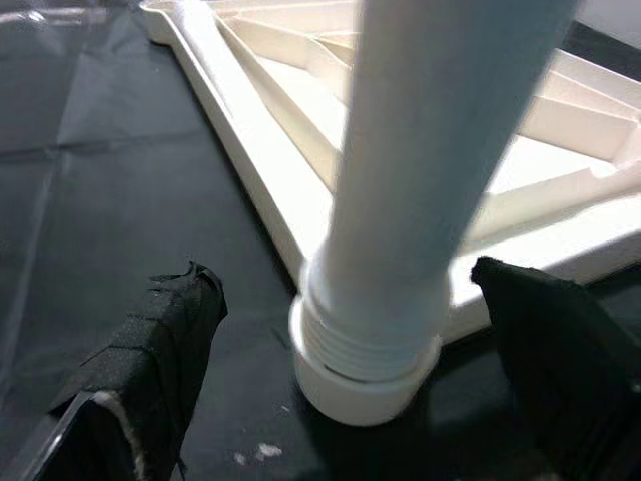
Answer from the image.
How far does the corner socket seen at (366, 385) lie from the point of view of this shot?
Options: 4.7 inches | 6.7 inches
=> 4.7 inches
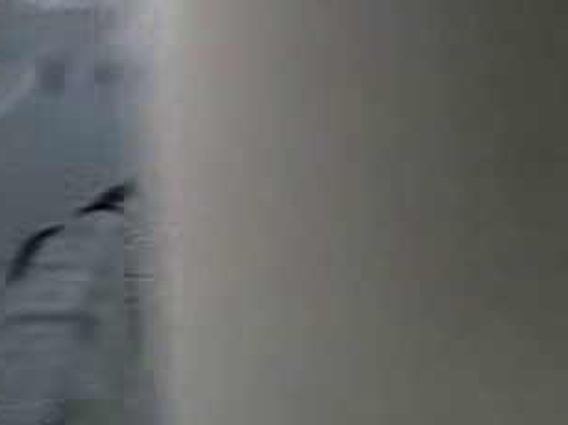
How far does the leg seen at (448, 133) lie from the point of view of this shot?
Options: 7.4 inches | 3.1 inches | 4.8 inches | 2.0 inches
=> 2.0 inches
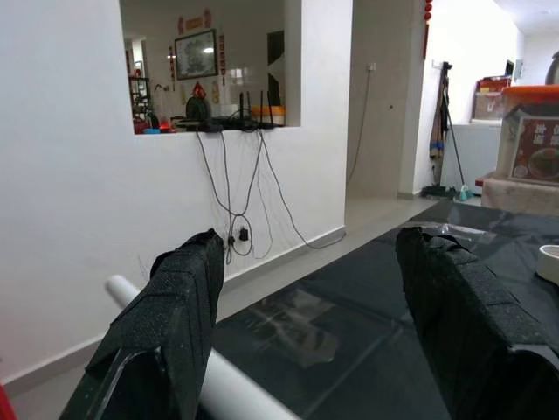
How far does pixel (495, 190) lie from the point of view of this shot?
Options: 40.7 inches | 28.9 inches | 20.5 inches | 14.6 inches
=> 40.7 inches
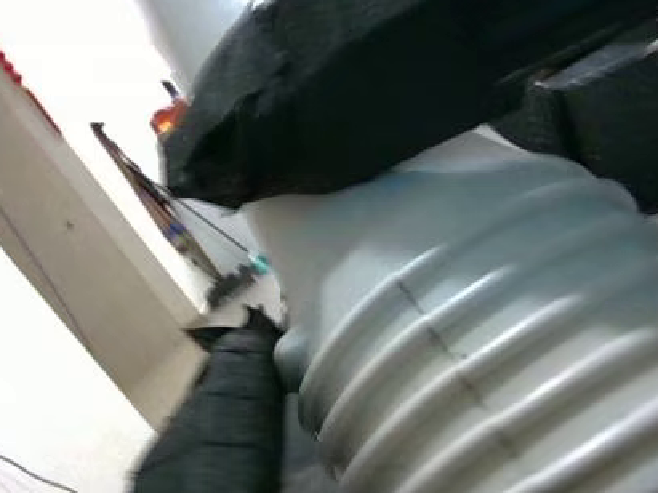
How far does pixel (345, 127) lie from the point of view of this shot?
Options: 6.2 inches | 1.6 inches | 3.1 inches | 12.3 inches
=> 3.1 inches
